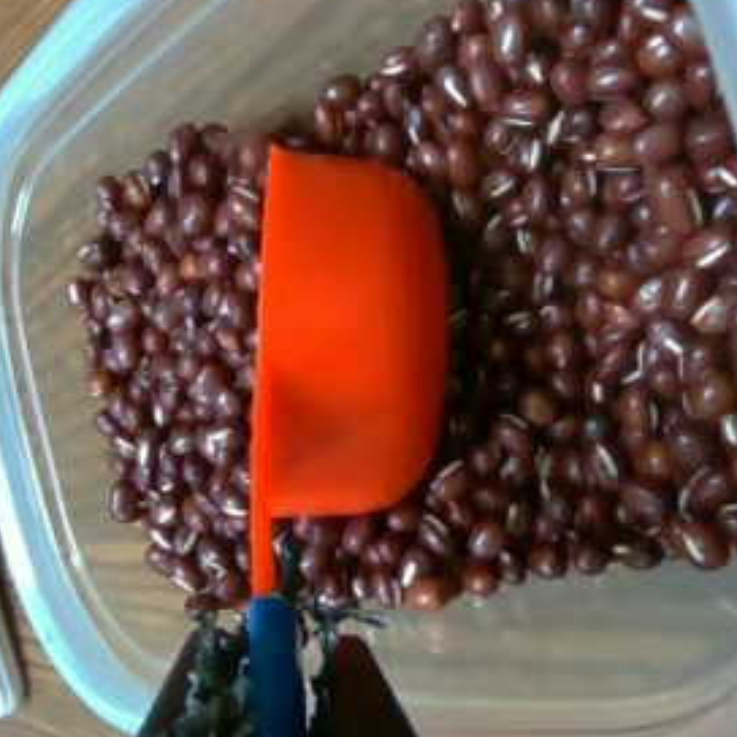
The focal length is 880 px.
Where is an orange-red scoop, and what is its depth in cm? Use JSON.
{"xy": [350, 321], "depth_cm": 12.2}
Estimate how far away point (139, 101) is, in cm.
14.9
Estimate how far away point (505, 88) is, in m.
0.13
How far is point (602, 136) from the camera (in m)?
0.12
